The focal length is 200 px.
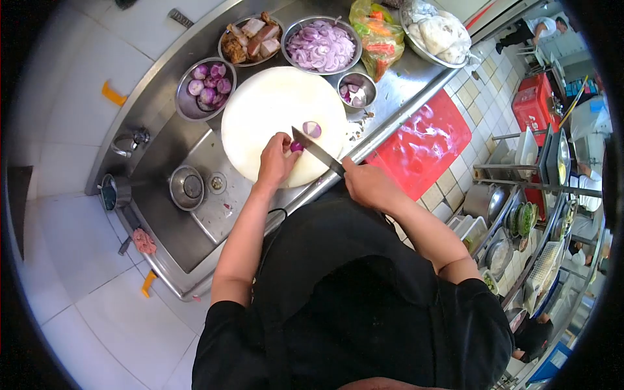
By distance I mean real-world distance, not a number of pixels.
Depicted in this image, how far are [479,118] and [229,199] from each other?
235.3 centimetres

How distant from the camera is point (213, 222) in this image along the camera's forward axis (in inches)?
39.08

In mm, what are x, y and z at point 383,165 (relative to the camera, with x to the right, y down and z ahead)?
(327, -89, 885)

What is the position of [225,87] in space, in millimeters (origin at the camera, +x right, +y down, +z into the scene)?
(-288, -323, 564)

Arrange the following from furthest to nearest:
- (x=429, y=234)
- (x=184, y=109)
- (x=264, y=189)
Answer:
(x=184, y=109), (x=264, y=189), (x=429, y=234)

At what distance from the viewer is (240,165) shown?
547 mm

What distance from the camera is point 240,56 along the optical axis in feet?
1.645

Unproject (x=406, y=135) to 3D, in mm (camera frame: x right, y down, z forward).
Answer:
(458, -236, 881)

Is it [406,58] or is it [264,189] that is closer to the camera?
[264,189]

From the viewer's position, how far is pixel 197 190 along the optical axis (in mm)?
976

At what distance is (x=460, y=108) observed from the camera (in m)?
1.431

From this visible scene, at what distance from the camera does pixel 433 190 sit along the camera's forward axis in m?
1.458

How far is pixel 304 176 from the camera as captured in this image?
0.539m

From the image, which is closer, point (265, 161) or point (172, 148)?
point (265, 161)

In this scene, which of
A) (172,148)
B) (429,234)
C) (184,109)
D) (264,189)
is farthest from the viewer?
(172,148)

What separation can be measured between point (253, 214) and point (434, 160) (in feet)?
2.969

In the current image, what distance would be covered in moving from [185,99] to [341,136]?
54.9cm

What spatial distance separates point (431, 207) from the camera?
148.3 cm

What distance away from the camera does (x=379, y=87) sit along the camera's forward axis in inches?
24.31

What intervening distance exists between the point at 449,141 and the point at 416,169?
283 millimetres

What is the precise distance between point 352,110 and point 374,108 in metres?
0.077

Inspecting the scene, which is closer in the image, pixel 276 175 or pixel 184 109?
pixel 276 175

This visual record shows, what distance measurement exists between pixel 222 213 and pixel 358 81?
2.936 feet
